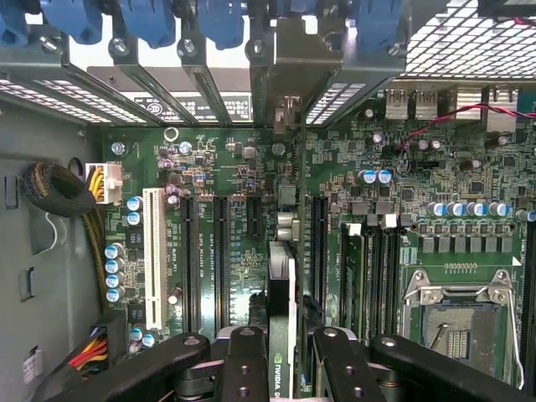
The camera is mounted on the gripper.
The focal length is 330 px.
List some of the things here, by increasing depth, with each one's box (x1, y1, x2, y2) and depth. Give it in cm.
1. blue plastic clip: [40, 0, 103, 44], 8.6 cm
2. blue plastic clip: [120, 0, 176, 49], 8.6 cm
3. blue plastic clip: [352, 0, 402, 53], 8.6 cm
4. blue plastic clip: [197, 0, 245, 50], 8.8 cm
5. red wire: [69, 341, 106, 366], 18.7 cm
6. white power connector: [85, 163, 123, 204], 18.8 cm
7. white PCI slot: [142, 188, 168, 330], 19.8 cm
8. blue capacitor: [105, 243, 124, 260], 20.3 cm
9. black memory slot: [179, 197, 200, 332], 20.5 cm
10. blue capacitor: [130, 327, 143, 342], 20.7 cm
11. black memory slot: [246, 196, 263, 238], 20.7 cm
12. black memory slot: [214, 197, 230, 333], 20.8 cm
13. black memory slot: [311, 197, 328, 308], 20.9 cm
14. green motherboard: [102, 119, 536, 384], 21.2 cm
15. black memory slot: [338, 233, 350, 327], 21.2 cm
16. black memory slot: [383, 229, 401, 334], 21.4 cm

